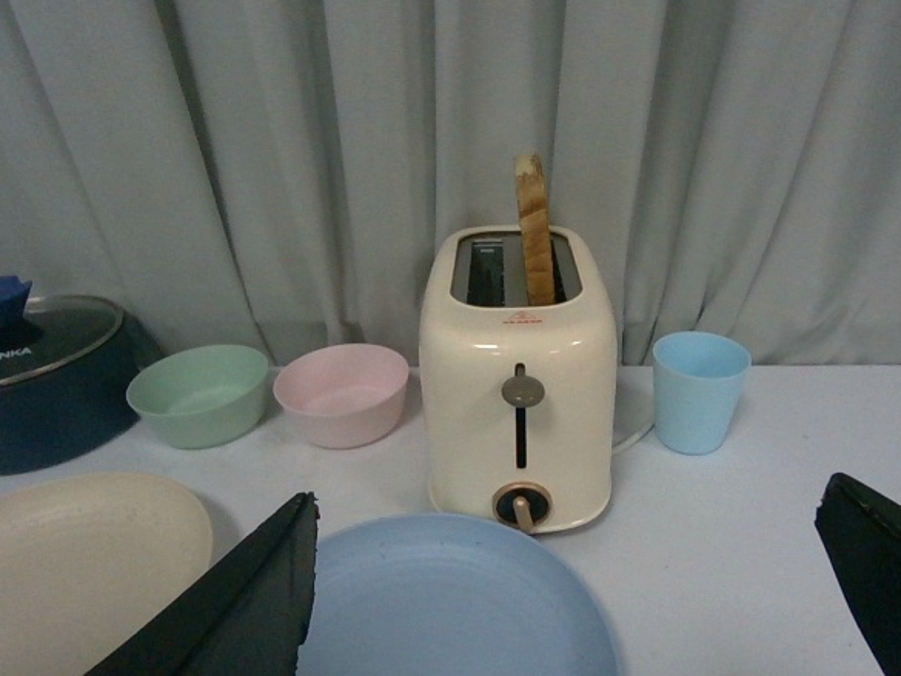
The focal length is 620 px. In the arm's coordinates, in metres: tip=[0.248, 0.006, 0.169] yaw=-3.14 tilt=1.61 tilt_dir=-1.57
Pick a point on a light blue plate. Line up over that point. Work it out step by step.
Light blue plate: at (447, 621)
Going straight down, the gripper lands: below the picture
Error right in the picture ≈ -0.044 m
Error up in the picture ≈ 0.175 m
Picture right, in the arm's axes = (cos(yaw), sin(yaw)) = (cos(-3.14), sin(-3.14)) = (-1.000, -0.002)
Picture up, in the arm's axes = (-sin(yaw), cos(yaw)) = (0.002, -1.000)
Move = error right × picture right + error up × picture up = -0.044 × (-1.000, -0.002) + 0.175 × (0.002, -1.000) = (0.044, -0.175) m
Goal = tip + move = (0.248, 0.006) + (0.044, -0.175) = (0.292, -0.169) m
Distance to move = √(0.044² + (-0.175)²) = 0.180 m
Lined up already (within 0.02 m)? 0.180 ≥ 0.02, so no
